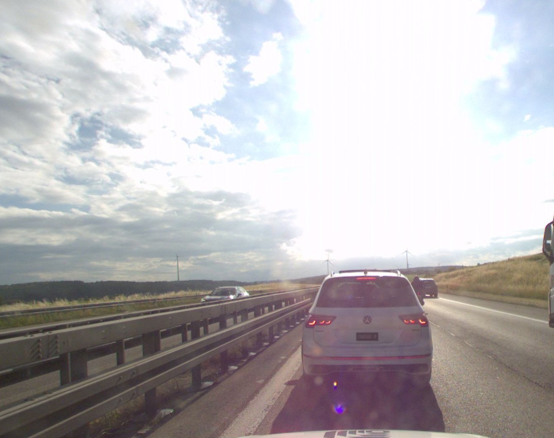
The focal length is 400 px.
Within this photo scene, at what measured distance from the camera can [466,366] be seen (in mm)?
6063

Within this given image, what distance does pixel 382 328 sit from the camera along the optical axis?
490 cm

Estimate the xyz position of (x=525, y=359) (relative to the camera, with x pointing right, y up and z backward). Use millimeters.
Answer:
(4487, -2467, -6365)

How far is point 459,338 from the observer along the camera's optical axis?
30.0 feet

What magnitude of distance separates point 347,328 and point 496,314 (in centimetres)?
1342

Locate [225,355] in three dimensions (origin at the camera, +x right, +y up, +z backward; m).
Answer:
(-0.93, -2.57, -7.68)

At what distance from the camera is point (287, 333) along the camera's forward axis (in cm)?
1204

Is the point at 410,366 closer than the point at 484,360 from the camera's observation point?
Yes

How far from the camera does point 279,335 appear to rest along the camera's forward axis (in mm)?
12128

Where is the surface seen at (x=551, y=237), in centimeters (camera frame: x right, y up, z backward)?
(635, -37, -840)

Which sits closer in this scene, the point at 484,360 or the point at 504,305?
the point at 484,360

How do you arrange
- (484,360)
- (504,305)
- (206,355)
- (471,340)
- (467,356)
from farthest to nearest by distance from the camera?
(504,305) → (471,340) → (467,356) → (484,360) → (206,355)

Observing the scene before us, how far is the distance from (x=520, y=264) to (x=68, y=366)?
2466 inches

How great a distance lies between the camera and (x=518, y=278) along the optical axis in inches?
1619

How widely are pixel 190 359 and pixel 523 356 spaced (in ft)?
19.5

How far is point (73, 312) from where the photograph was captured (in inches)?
984

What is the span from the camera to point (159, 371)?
4565mm

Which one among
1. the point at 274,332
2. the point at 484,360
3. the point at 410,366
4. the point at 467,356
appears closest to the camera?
the point at 410,366

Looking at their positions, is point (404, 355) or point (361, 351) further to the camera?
point (361, 351)

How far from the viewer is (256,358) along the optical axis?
8238 millimetres

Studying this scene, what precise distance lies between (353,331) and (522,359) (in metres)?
3.90

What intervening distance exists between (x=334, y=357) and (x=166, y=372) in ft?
6.34

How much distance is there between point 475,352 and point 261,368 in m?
4.16
